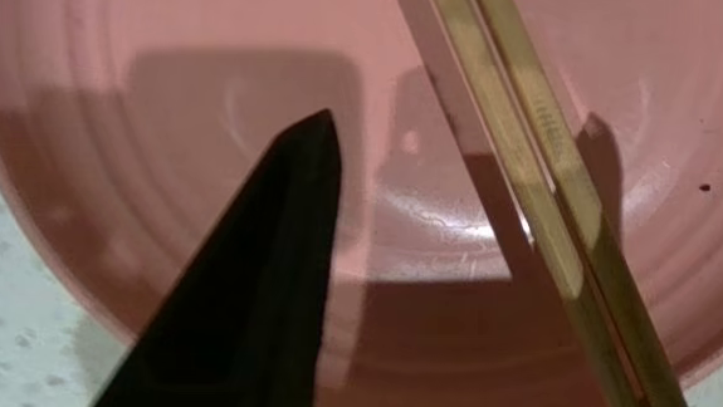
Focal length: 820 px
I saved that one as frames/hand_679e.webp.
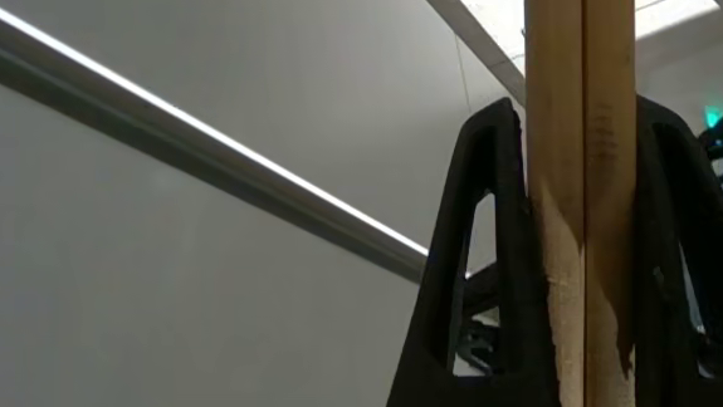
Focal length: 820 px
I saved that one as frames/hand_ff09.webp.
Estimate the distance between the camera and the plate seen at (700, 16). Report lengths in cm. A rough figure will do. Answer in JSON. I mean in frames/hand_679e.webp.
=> {"answer_cm": 18}
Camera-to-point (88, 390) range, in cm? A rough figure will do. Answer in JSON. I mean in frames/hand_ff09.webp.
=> {"answer_cm": 36}
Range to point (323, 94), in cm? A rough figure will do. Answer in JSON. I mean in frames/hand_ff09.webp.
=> {"answer_cm": 62}
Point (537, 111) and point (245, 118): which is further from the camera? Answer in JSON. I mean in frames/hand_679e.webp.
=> {"answer": "point (245, 118)"}
